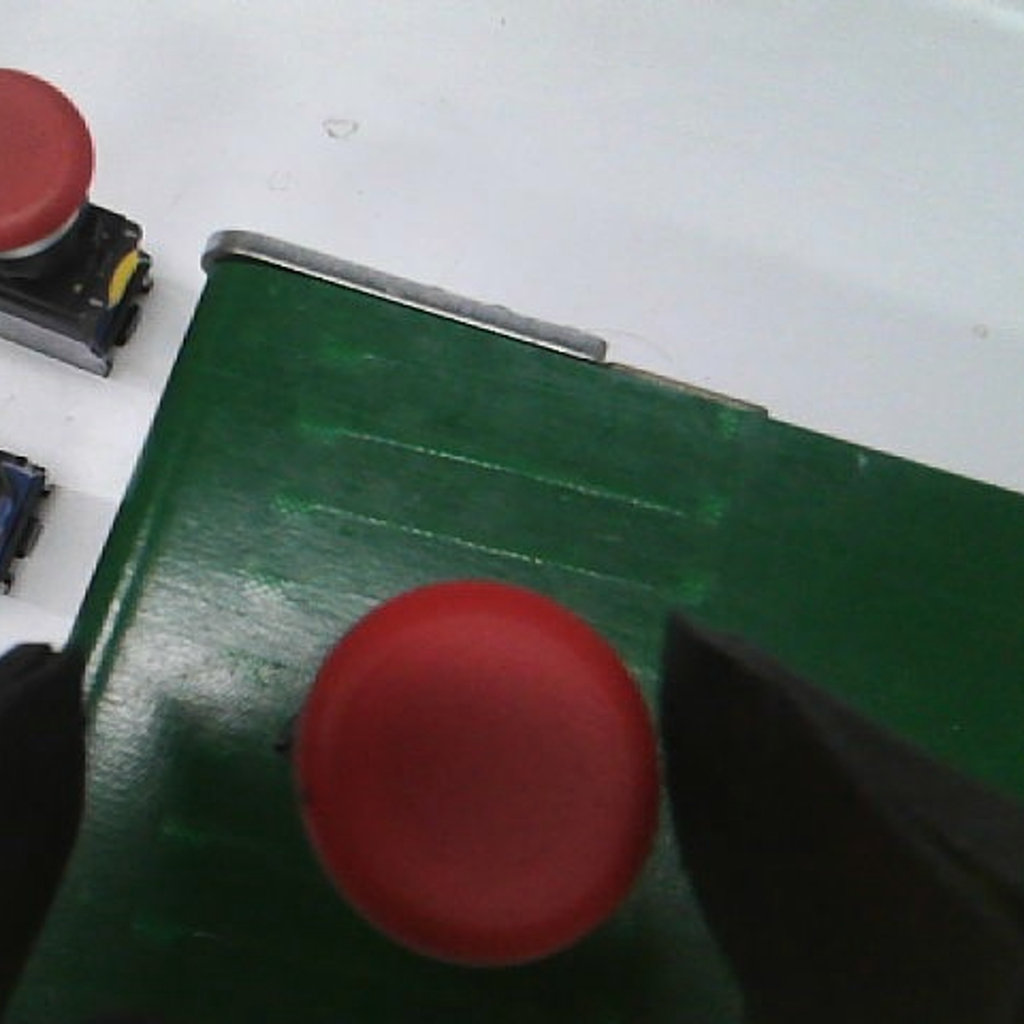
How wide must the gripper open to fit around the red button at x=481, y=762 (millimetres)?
40 mm.

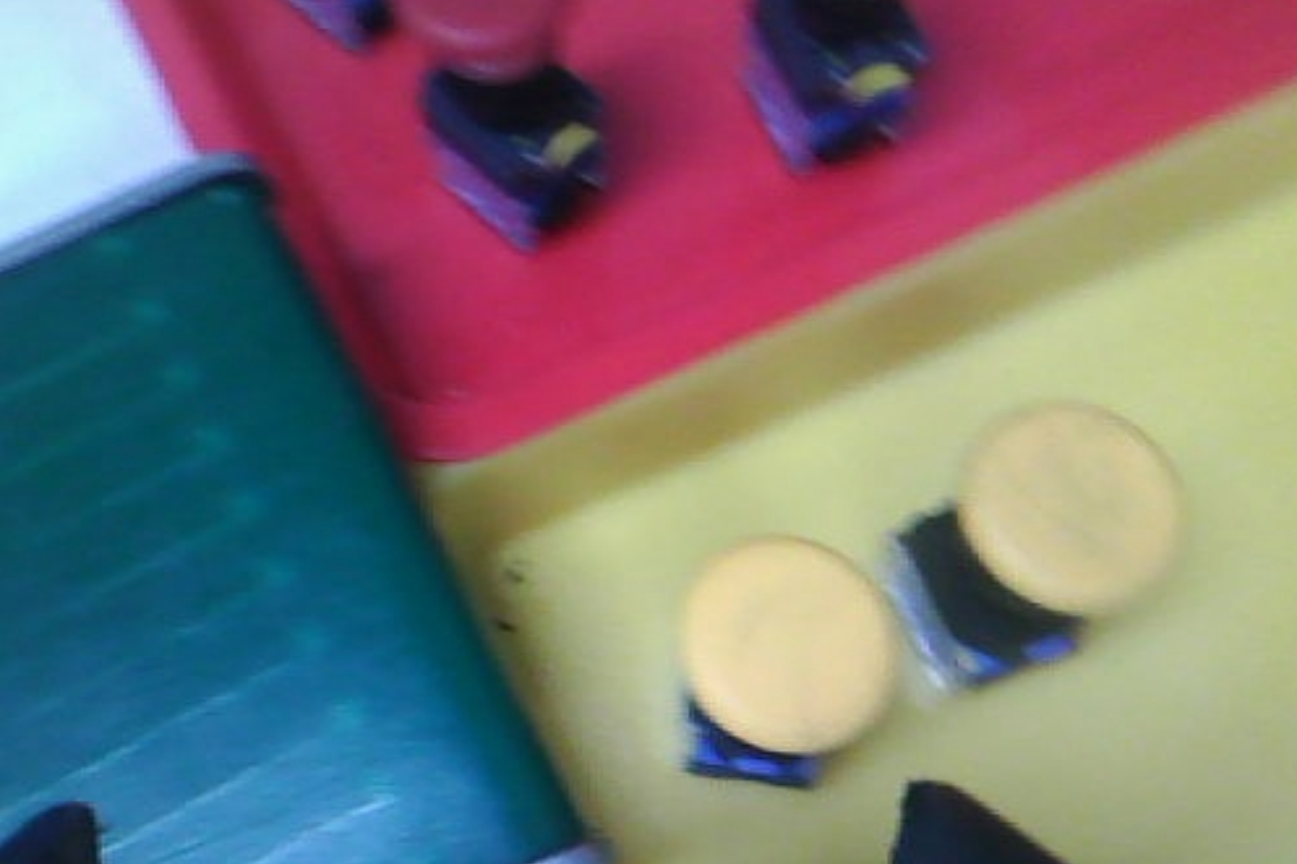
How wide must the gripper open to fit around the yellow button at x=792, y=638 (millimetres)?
37 mm.

